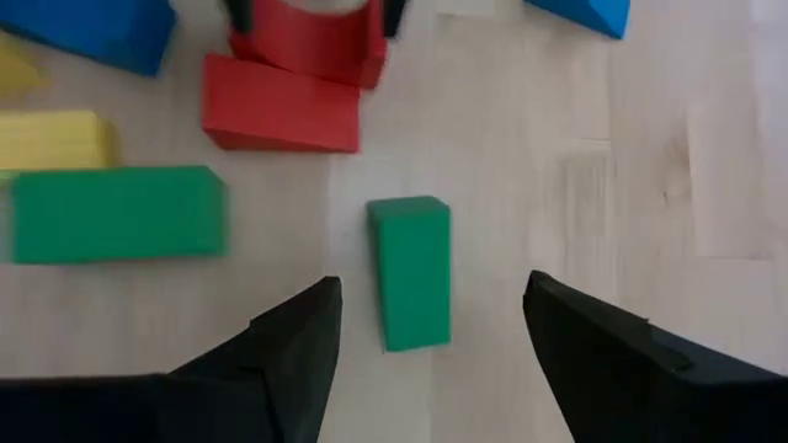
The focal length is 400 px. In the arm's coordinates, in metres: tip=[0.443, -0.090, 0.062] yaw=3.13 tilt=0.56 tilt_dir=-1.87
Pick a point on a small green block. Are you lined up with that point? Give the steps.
Small green block: at (410, 273)
Spot straight below the gripper: (402, 292)
Error right in the picture ≈ 0.003 m
Error up in the picture ≈ 0.007 m
Picture right, in the arm's axes = (cos(yaw), sin(yaw)) = (cos(3.13), sin(3.13)) = (-1.000, 0.012)
Picture up, in the arm's axes = (-sin(yaw), cos(yaw)) = (-0.012, -1.000)
Move = error right * picture right + error up * picture up = 0.003 * (-1.000, 0.012) + 0.007 * (-0.012, -1.000) = (-0.003, -0.007) m
Target = tip + move = (0.443, -0.090) + (-0.003, -0.007) = (0.440, -0.097) m
Distance to move = sqrt((-0.003)^2 + (-0.007)^2) = 0.008 m
Lined up (within 0.02 m)? 0.008 < 0.02, so yes
